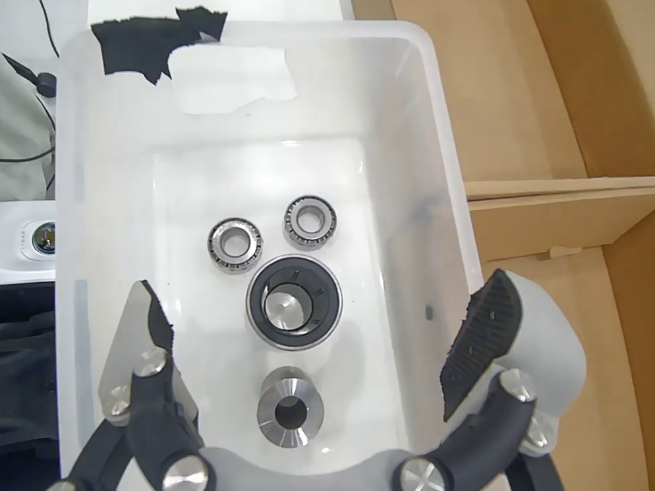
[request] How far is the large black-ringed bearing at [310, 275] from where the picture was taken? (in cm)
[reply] 17.3 cm
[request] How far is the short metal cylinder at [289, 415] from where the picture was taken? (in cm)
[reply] 17.4 cm
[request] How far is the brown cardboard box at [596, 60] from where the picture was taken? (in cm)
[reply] 25.5 cm
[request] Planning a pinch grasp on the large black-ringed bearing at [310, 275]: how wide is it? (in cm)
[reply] 5.0 cm
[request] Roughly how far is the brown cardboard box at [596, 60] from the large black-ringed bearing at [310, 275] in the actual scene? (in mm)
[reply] 325 mm
